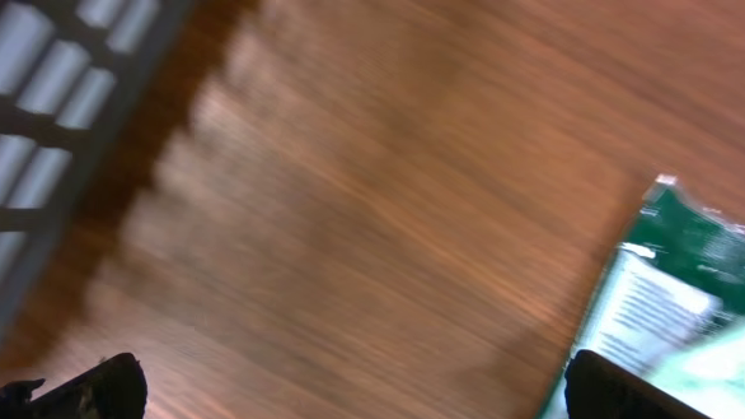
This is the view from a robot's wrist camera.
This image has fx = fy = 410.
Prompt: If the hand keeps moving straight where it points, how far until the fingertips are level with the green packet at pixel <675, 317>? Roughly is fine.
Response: About 0.10 meters

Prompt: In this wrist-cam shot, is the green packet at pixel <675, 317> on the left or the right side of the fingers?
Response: Right

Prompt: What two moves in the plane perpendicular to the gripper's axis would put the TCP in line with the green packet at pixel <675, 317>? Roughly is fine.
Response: 0.16 meters to the right / 0.06 meters down

